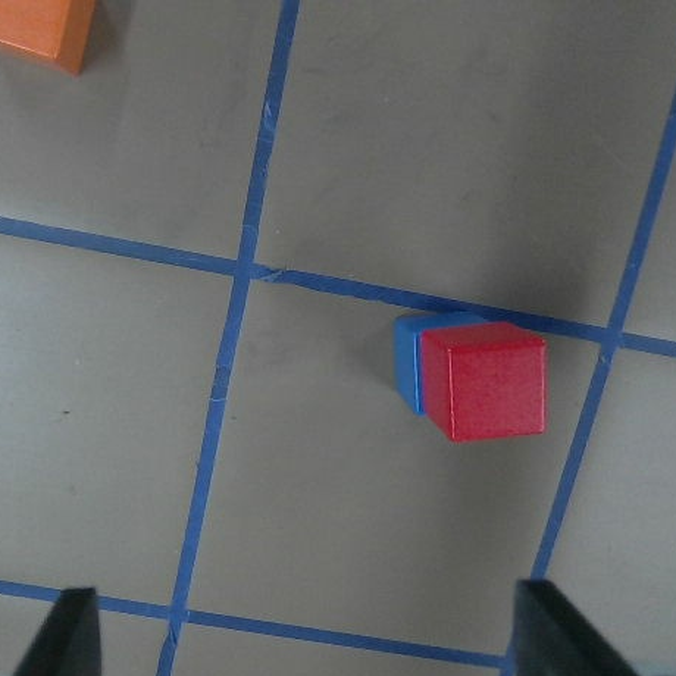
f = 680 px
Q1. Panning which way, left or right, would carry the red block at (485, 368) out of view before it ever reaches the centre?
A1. Left

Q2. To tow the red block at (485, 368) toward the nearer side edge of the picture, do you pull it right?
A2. Yes

